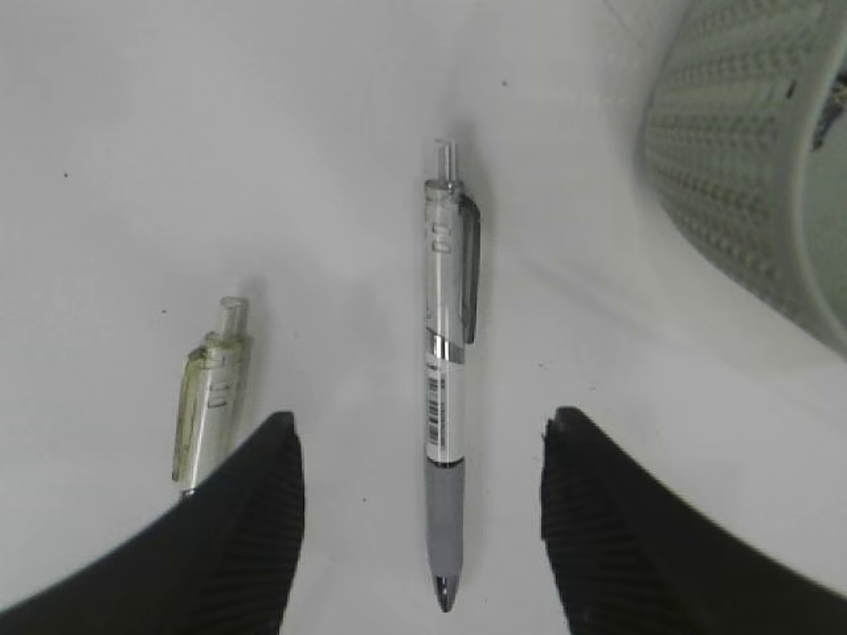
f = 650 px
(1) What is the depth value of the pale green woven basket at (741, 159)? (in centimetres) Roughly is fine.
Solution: 11 centimetres.
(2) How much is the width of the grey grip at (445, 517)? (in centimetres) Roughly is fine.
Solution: That'd be about 1 centimetre.
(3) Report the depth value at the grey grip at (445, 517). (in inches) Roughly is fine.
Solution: Close to 8 inches.
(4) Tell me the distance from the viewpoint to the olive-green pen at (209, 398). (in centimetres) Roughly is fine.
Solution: Roughly 18 centimetres from the viewpoint.
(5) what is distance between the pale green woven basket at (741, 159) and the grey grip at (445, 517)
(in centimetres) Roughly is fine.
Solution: About 14 centimetres.
